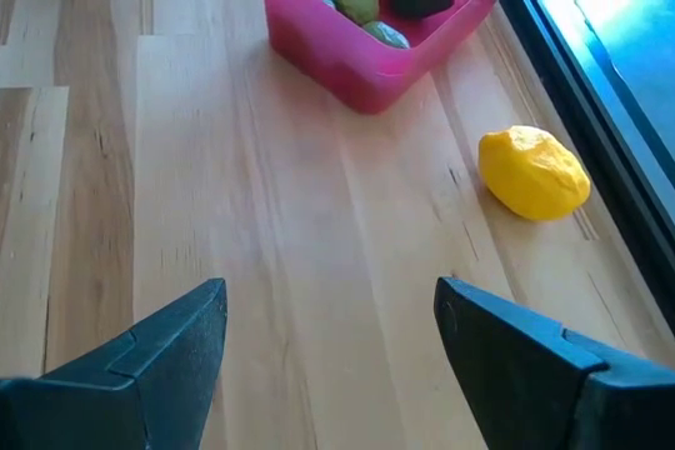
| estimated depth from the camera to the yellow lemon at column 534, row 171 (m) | 0.238 |
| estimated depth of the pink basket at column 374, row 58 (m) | 0.242 |
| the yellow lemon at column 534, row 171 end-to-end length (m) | 0.067 |
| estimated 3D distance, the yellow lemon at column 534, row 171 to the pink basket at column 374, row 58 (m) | 0.116 |
